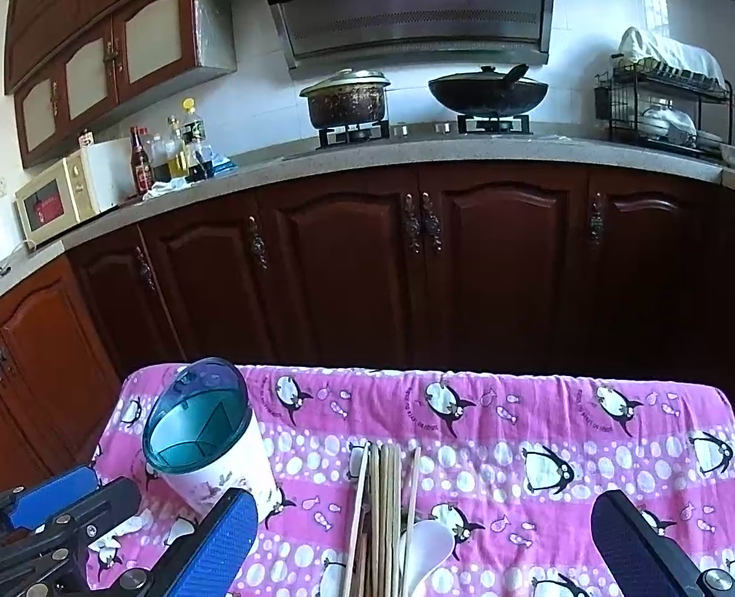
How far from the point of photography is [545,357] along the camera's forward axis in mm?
1035

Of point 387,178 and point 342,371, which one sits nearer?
point 342,371

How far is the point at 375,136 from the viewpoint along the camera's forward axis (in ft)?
3.743

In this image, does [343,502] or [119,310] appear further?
[119,310]

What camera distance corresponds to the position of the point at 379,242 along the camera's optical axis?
3.208 feet

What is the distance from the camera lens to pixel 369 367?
3.756 feet

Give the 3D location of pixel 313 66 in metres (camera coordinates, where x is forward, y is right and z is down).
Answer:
(1.285, -0.218, -0.861)

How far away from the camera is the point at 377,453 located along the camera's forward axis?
0.398m

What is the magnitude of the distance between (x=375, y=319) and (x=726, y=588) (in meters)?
1.036

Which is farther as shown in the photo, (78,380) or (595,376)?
(78,380)

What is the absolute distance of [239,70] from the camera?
1327mm

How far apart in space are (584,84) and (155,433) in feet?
5.159

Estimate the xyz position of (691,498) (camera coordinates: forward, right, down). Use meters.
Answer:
(0.252, 0.310, 0.176)

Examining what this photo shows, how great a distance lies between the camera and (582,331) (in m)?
0.977

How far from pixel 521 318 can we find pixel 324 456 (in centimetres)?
74.3

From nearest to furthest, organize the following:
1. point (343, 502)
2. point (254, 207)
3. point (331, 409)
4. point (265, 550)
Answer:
point (265, 550) < point (343, 502) < point (331, 409) < point (254, 207)

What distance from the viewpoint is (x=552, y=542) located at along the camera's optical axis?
276mm

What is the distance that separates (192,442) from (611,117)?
151.9 cm

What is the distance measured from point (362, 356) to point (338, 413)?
683 mm

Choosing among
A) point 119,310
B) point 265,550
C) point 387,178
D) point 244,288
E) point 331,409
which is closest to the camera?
point 265,550

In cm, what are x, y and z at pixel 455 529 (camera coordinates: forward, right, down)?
(31.4, 7.7, 20.9)

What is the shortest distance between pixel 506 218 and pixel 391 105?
27.91 inches

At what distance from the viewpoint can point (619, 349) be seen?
977mm
